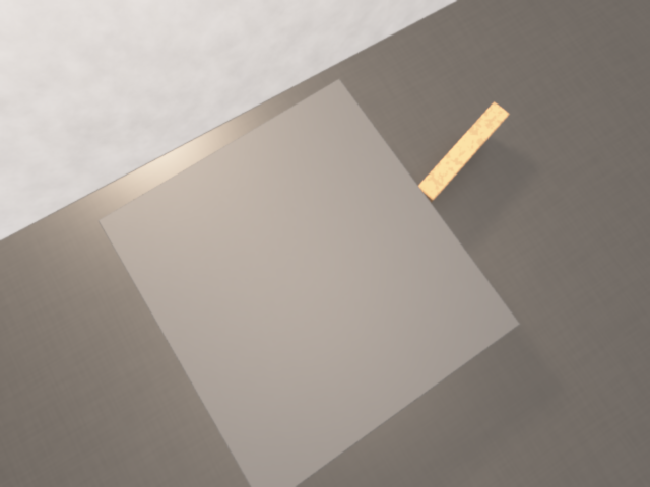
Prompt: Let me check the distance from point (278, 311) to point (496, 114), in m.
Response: 0.21

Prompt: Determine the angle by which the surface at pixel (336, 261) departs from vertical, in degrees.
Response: 90

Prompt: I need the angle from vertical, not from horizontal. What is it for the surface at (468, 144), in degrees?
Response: 90

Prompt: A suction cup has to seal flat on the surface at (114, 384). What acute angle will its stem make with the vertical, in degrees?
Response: 0

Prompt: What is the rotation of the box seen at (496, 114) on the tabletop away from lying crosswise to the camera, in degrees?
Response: 48

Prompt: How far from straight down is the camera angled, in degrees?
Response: 11

